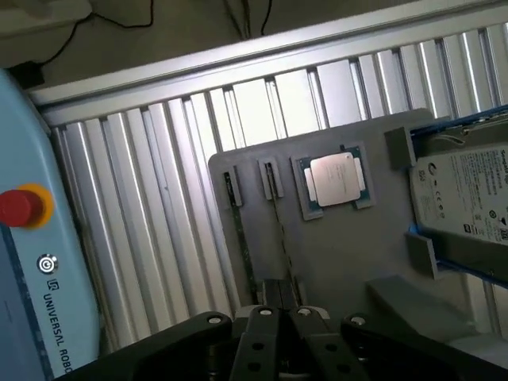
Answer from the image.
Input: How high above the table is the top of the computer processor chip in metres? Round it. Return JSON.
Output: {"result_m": 0.02}
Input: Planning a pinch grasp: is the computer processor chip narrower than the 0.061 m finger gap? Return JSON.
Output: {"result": true}
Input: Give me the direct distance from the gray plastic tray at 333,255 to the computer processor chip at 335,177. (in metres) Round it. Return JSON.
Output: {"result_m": 0.07}
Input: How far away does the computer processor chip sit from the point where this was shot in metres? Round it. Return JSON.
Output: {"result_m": 0.27}
